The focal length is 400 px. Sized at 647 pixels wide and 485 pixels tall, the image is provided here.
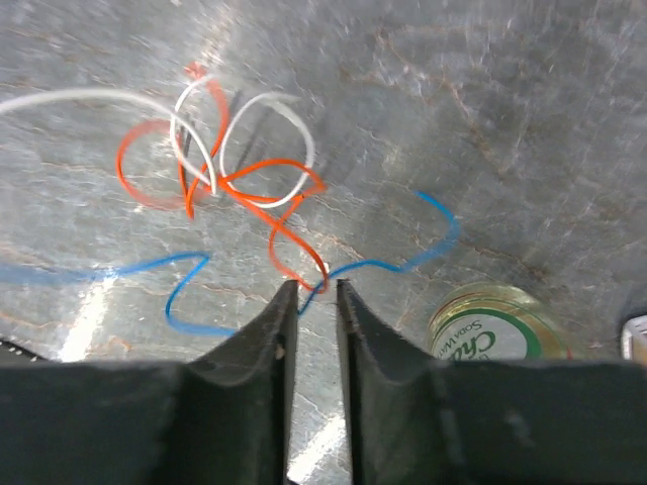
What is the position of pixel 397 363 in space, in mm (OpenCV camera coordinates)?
(15, 23, 76)

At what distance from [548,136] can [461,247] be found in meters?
0.063

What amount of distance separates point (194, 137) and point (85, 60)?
0.057m

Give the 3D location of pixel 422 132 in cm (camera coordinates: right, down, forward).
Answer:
(4.5, -5.0, 17.7)

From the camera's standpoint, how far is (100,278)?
21.6cm

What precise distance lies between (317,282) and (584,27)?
16.2cm

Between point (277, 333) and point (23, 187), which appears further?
point (23, 187)

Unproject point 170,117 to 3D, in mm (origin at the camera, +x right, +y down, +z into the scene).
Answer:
(-70, -58, 181)

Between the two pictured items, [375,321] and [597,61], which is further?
[597,61]

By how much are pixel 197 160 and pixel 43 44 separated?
0.081m

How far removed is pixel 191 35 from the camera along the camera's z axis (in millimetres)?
167

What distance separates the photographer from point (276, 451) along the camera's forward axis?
6.8 cm

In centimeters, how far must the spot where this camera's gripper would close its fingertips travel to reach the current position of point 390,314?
8.0

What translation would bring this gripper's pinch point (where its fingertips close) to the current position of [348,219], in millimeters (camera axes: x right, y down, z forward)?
(15, -30, 46)

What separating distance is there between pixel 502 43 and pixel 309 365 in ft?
0.616

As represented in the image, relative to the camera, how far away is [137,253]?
20.9 cm

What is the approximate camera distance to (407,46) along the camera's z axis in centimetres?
16.4

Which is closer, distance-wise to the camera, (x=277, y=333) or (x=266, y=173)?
(x=277, y=333)

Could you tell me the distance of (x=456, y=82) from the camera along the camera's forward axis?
6.65 inches

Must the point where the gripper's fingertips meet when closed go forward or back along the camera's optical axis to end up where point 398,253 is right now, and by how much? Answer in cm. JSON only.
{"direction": "forward", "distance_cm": 5.1}

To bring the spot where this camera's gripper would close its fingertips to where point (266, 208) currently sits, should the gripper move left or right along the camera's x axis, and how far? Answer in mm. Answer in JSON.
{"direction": "left", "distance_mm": 25}

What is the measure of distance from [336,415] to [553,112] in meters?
0.203

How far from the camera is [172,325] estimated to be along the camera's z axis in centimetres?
22.6

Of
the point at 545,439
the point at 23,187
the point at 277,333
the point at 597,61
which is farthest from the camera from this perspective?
the point at 23,187

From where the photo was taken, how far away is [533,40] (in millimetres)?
161

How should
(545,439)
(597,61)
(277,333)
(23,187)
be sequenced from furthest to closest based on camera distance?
(23,187), (597,61), (277,333), (545,439)

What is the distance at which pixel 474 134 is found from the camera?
0.177 meters
